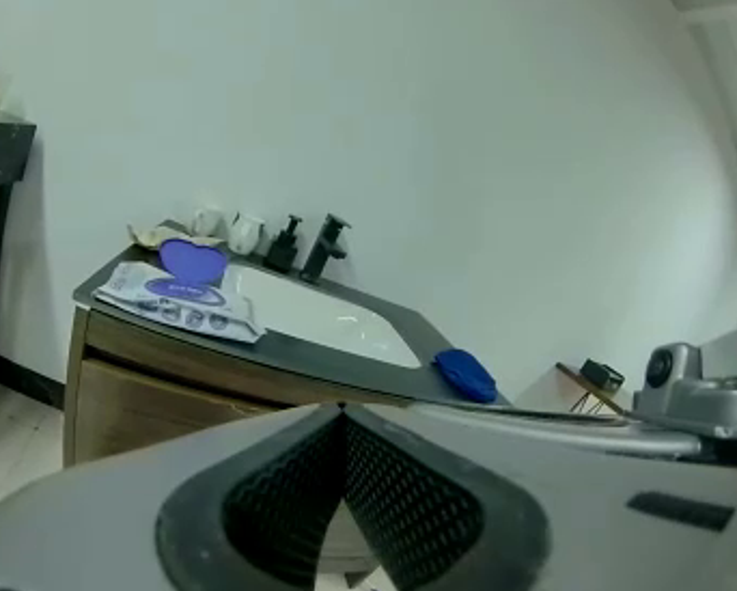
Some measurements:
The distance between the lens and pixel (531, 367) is 1.40 m.
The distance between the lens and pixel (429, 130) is 0.82 m.
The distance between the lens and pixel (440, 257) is 1.00 m.
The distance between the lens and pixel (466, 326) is 1.15 m.
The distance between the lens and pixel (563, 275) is 1.23 m.
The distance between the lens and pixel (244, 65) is 0.61 m.
